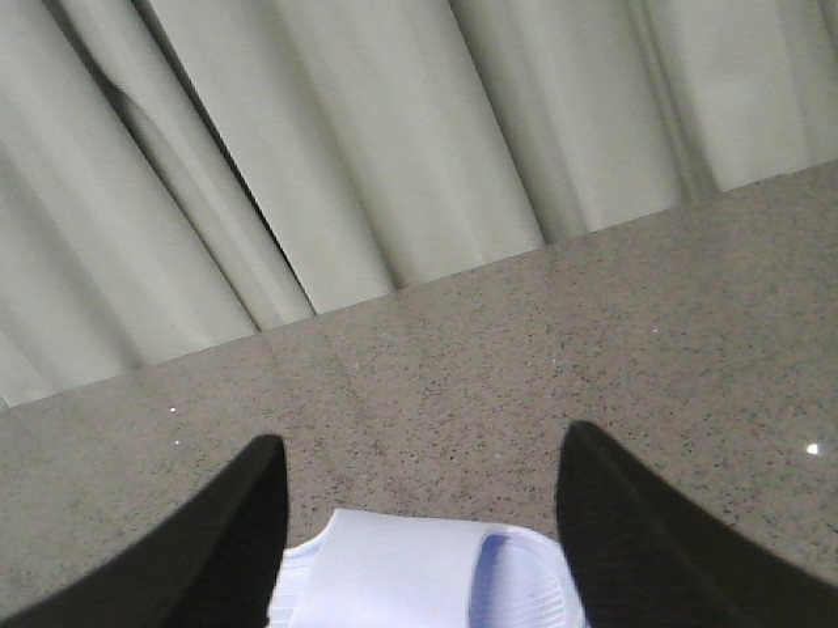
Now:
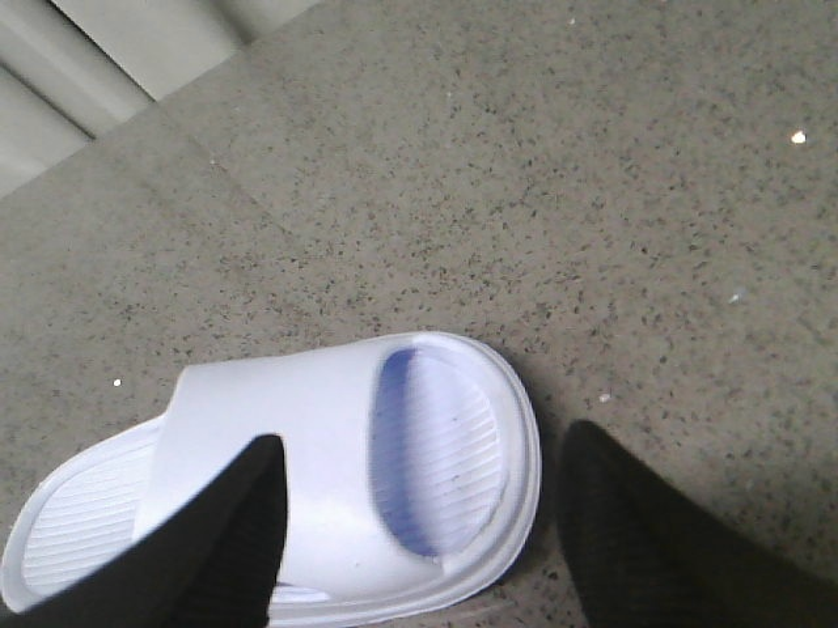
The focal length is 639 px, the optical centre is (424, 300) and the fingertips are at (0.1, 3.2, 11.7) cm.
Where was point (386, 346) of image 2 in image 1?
[487, 529]
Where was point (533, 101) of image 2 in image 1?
[619, 380]
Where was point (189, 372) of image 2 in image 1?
[340, 512]
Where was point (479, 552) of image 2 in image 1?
out of view
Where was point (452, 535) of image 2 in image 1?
out of view
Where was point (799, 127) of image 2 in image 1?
[814, 442]
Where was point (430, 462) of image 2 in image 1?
[507, 625]
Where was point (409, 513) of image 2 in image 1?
out of view
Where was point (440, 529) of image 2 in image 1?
out of view
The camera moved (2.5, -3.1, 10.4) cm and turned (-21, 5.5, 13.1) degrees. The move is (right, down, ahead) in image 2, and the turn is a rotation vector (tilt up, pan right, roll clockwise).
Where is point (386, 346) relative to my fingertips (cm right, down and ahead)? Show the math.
Match in image 1: (487, 529)
Lens distortion: small
With the camera's turn undone = (487, 529) rotated by (21, -5.5, -13.1) degrees = (445, 275)
Parallax in y = 275 - 346 = -71 px
Pixels from centre = 275 - 300 = -25 px
Depth = (focal length · move down - pixels from centre · move ahead) / parallax = (639 · (-3.1) - (-25) · 10.4) / (-71) = (-1980.9 - (-260)) / (-71) = -1720.9 / (-71) = 24.2 cm
Right of the camera = (x - centre x) · depth / focal length = (386 - 424) · 24.2 / 639 = -1.4 cm
Down from the camera = (y - centre y) · depth / focal length = (346 - 300) · 24.2 / 639 = 1.7 cm
From the fingertips = (right, down, depth) - fingertips = (-1.4, 1.7, 24.2) - (0.1, 3.2, 11.7) = (-1.5, -1.5, 12.5) cm
Between the fingers? no
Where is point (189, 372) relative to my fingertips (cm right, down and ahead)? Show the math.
Match in image 1: (340, 512)
Lens distortion: small
With the camera's turn undone = (340, 512) rotated by (21, -5.5, -13.1) degrees = (305, 293)
Parallax in x = 305 - 189 = 116 px
Pixels from centre = 305 - 424 = -119 px
Depth = (focal length · move right - pixels from centre · move ahead) / parallax = (639 · 2.5 - (-119) · 10.4) / 116 = (1597.5 - (-1237.6)) / 116 = 2835.1 / 116 = 24.4 cm
Right of the camera = (x - centre x) · depth / focal length = (189 - 424) · 24.4 / 639 = -9.0 cm
Down from the camera = (y - centre y) · depth / focal length = (372 - 300) · 24.4 / 639 = 2.7 cm
From the fingertips = (right, down, depth) - fingertips = (-9.0, 2.7, 24.4) - (0.1, 3.2, 11.7) = (-9.1, -0.5, 12.7) cm
Between the fingers? no
